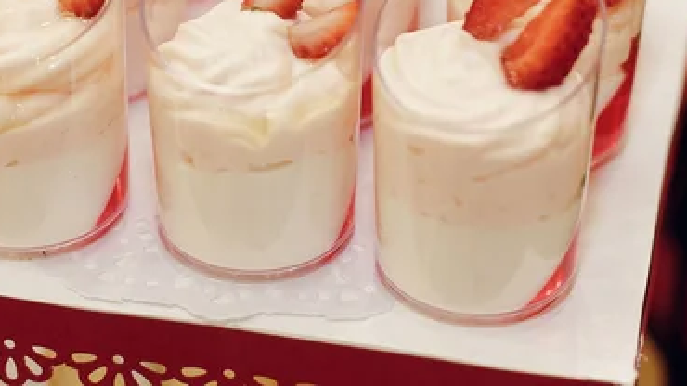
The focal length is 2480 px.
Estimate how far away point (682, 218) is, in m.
0.81
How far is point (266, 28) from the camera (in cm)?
56.7
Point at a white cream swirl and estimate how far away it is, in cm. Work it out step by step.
Pixel: (476, 130)
Endpoints: (375, 80), (582, 184)
Size in the image = sqrt((582 - 375)**2 + (184 - 80)**2) = 232 px
Physical size ~ 5.1 cm
Depth = focal length * physical size / size in the image = 2480 * 5.1 / 232 = 54.5 cm
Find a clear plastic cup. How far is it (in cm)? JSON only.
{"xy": [478, 143], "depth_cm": 53.6}
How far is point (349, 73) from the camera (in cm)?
56.5
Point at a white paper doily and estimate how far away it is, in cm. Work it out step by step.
Pixel: (218, 297)
Endpoints: (43, 260), (377, 279)
Size in the image = sqrt((377 - 43)**2 + (279 - 260)**2) = 335 px
Physical size ~ 7.8 cm
Depth = focal length * physical size / size in the image = 2480 * 7.8 / 335 = 57.7 cm
